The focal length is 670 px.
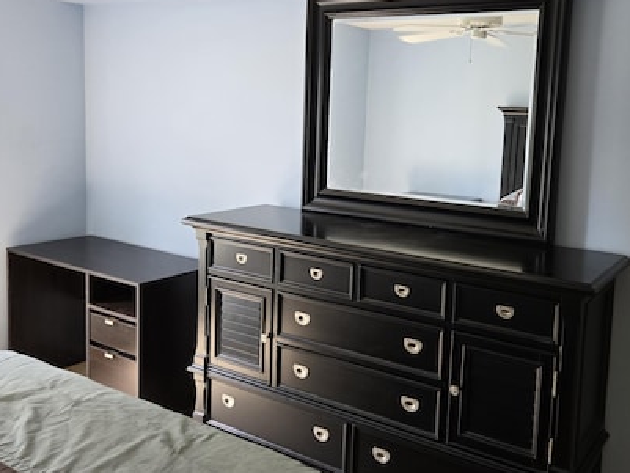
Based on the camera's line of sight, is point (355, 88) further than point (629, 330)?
Yes

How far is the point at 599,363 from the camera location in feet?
7.37

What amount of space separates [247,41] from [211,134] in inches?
20.1

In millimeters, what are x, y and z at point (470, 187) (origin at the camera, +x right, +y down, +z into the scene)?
(602, -188, 2537)

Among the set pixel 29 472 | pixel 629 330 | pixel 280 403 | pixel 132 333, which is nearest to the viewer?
pixel 29 472

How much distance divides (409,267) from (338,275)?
303mm

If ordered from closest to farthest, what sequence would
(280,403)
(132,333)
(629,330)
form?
(629,330) → (280,403) → (132,333)

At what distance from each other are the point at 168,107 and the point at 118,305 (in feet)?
3.47

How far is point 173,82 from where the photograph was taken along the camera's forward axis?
354cm

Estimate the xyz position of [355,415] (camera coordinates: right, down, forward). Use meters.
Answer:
(0.15, 0.64, 2.46)

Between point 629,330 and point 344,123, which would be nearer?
point 629,330

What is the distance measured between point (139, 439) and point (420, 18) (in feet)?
5.96

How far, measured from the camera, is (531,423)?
6.86 feet

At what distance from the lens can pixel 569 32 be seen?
2.24 meters

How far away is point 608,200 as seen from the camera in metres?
2.26

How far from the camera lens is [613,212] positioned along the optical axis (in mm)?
2259

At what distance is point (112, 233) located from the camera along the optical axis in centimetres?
398

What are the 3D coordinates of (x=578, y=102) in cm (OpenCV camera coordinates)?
(93, -47, 228)

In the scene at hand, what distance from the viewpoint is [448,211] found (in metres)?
2.58

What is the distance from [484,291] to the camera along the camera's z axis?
2.10 meters

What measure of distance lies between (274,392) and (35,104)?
2200 mm

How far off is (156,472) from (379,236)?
1.21 metres

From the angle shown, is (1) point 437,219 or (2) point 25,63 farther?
(2) point 25,63
